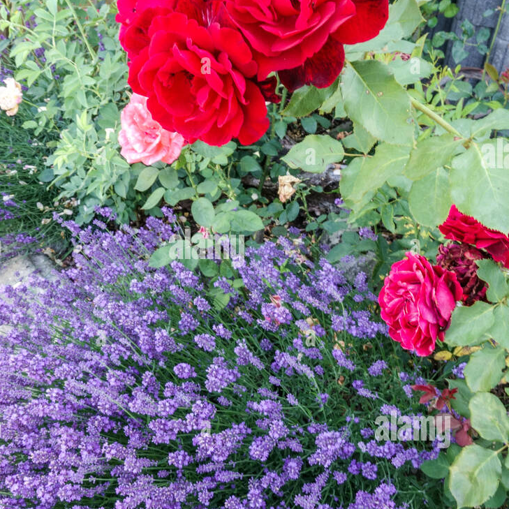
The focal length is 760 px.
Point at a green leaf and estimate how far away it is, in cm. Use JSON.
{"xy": [377, 101], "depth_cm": 47.6}
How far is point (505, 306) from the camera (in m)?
0.563
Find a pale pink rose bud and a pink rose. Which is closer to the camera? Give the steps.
Pale pink rose bud: at (146, 136), depth ≈ 75.9 cm
Pink rose: at (418, 302), depth ≈ 59.8 cm
Depths: 59.8 < 75.9
Answer: pink rose
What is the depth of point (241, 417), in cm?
79.6
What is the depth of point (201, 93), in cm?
43.9
